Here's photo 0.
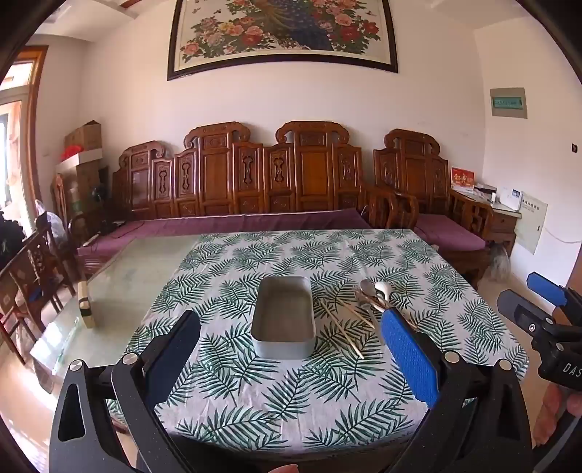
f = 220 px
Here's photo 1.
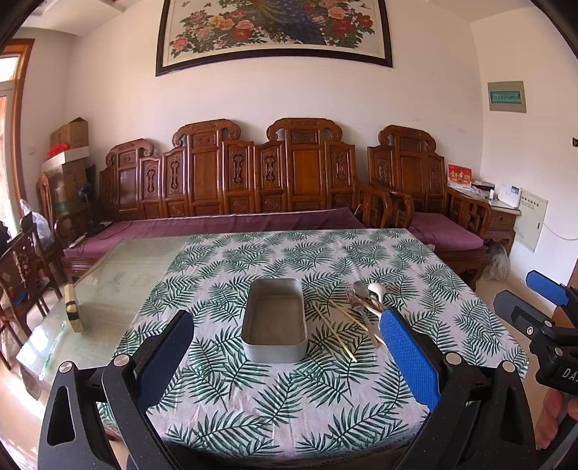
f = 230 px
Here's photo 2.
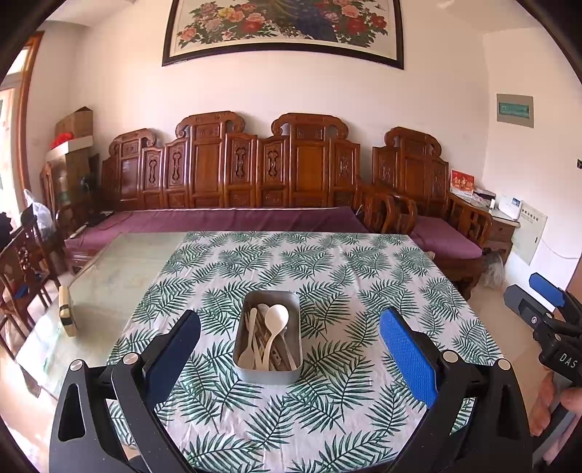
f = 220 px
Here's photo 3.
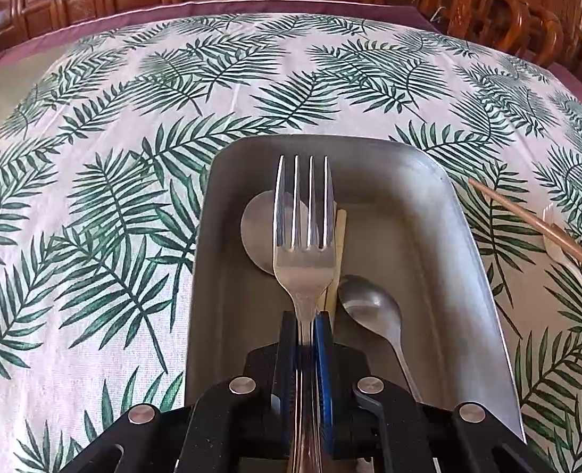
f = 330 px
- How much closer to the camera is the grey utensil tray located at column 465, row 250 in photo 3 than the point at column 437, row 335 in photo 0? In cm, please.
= 26.9
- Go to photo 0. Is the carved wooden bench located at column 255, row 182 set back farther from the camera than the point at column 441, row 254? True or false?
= true
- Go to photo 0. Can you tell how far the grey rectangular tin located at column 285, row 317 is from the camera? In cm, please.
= 50.1
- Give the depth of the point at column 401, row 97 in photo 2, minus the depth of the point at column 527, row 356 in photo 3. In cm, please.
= 110.0
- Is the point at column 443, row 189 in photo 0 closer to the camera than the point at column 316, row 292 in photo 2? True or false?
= false
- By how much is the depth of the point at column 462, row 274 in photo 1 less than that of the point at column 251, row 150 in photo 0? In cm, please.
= 32.1
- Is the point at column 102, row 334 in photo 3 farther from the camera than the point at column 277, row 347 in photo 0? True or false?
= false
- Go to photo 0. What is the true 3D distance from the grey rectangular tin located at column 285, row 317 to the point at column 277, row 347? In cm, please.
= 12.7
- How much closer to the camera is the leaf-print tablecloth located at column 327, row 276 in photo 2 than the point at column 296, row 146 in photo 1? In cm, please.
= 86.7
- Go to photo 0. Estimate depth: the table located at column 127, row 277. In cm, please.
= 64.1
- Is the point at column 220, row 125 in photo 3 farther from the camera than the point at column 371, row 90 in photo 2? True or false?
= false
